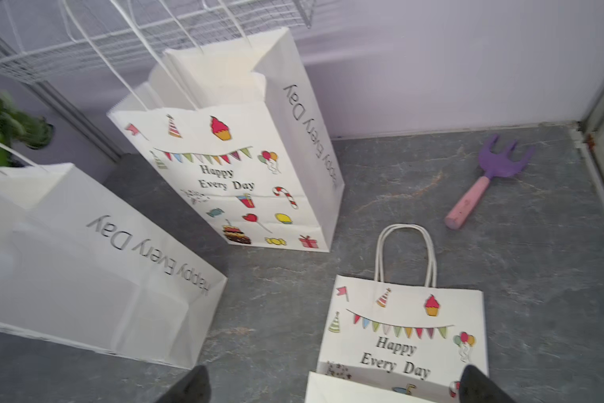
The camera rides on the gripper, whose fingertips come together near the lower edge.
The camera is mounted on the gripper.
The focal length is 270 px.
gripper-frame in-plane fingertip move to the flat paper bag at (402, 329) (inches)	3.8 right, 7.6 down
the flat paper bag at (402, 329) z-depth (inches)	14.6
